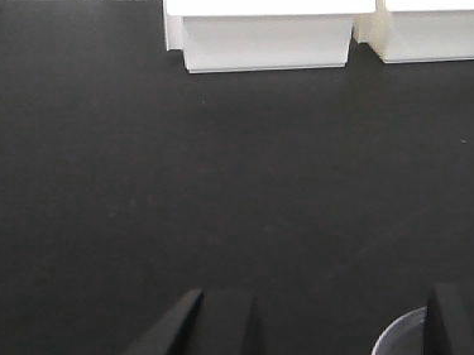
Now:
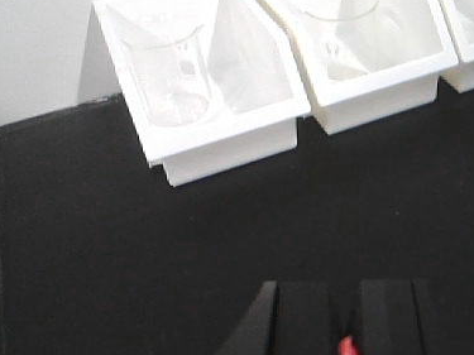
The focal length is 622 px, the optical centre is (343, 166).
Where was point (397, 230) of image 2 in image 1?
[462, 156]
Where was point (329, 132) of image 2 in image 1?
[386, 60]
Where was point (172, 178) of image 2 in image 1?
[190, 61]
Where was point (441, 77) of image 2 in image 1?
out of view
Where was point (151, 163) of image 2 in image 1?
[169, 46]
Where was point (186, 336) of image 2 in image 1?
[165, 208]
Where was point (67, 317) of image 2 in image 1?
[15, 162]
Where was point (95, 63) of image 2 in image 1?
out of view
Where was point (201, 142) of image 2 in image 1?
[237, 11]
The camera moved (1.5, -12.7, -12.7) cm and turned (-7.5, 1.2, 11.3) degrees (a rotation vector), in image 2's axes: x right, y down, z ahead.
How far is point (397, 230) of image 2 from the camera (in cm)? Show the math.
Match in image 1: (462, 156)
Lens distortion: small
Corrected for the turn = (462, 156) rotated by (7.5, -1.2, -11.3) degrees = (438, 52)
Disparity in y = 52 - 230 = -178 px
Pixels from centre = 52 - 166 = -114 px
Depth = (focal length * move down - pixels from centre * move ahead) / disparity = (622 * (-12.7) - (-114) * (-12.7)) / (-178) = (-7899.4 - 1447.8) / (-178) = -9347.2 / (-178) = 52.5 cm
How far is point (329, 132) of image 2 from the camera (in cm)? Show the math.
Match in image 1: (386, 60)
Lens distortion: small
Corrected for the turn = (386, 60) rotated by (7.5, -1.2, -11.3) degrees = (344, -31)
Disparity in y = -31 - 132 = -163 px
Pixels from centre = -31 - 166 = -197 px
Depth = (focal length * move down - pixels from centre * move ahead) / disparity = (622 * (-12.7) - (-197) * (-12.7)) / (-163) = (-7899.4 - 2501.9) / (-163) = -10401.3 / (-163) = 63.8 cm
